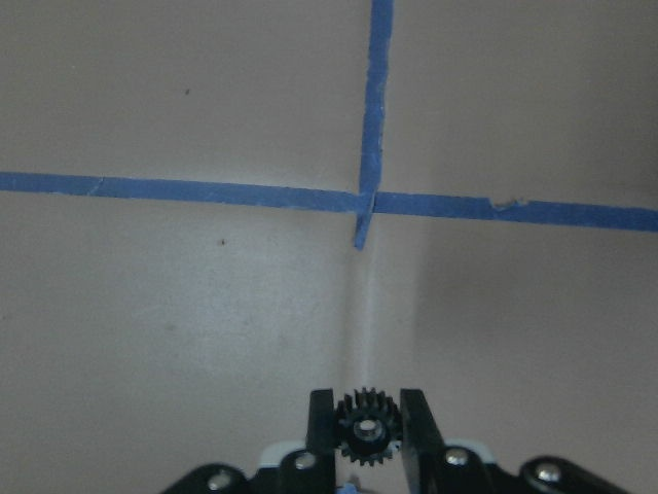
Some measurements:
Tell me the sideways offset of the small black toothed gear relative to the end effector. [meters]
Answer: 0.001 m right
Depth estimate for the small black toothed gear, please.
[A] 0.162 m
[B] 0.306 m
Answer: A
